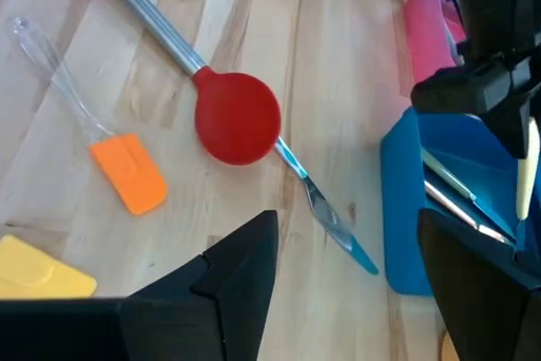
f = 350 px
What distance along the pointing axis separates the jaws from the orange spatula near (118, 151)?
0.139 meters

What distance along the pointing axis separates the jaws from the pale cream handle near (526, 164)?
0.173 meters

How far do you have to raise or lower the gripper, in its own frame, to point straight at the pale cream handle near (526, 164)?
down by 0.041 meters

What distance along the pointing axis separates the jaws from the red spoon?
0.173 meters

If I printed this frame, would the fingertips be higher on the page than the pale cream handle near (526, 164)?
no

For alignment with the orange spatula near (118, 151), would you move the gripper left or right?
left

